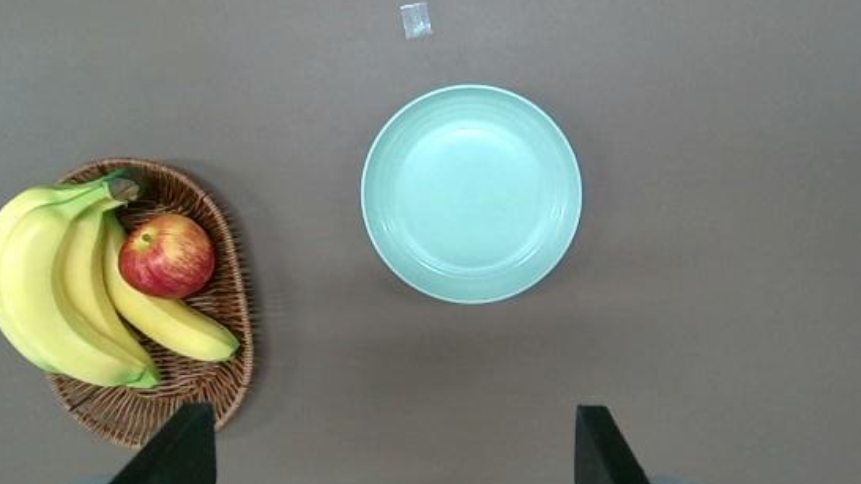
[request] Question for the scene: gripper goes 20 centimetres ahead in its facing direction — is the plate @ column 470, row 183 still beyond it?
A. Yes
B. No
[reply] A
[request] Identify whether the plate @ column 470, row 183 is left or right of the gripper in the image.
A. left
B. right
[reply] B
